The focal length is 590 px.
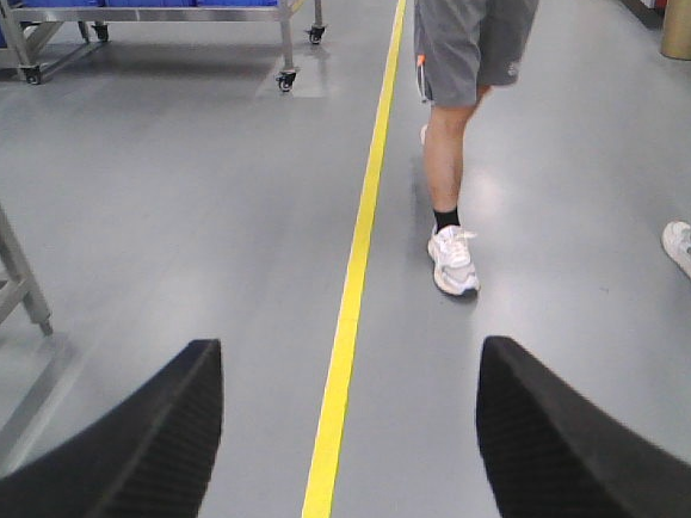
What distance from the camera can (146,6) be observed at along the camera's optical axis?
2884 millimetres

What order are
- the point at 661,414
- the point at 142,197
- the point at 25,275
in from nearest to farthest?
the point at 661,414
the point at 25,275
the point at 142,197

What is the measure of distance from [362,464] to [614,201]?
1.329m

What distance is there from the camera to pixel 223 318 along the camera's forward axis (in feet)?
5.374

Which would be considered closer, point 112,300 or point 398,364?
point 398,364

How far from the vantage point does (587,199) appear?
2035 mm

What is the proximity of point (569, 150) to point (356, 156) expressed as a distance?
2.774ft

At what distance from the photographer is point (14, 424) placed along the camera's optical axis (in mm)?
1388

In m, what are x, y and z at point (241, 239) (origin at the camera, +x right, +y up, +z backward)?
(-0.340, 0.065, -1.934)

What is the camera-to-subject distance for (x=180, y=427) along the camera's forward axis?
0.306 ft

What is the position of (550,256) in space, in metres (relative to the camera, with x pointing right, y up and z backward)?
(0.624, 0.010, -1.795)

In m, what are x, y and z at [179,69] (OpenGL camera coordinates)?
(-0.927, 1.061, -3.281)

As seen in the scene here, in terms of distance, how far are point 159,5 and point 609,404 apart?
2652 mm

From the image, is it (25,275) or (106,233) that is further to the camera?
(106,233)

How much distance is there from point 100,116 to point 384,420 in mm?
2194

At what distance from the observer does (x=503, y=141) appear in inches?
95.28

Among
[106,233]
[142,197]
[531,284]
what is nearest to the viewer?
[531,284]

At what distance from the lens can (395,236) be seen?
1.908 m

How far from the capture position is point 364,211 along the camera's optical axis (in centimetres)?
203.8

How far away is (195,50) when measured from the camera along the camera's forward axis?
3.543 meters

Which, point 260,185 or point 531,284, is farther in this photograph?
point 260,185

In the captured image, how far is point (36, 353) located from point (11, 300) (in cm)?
17.5

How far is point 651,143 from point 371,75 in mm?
1399
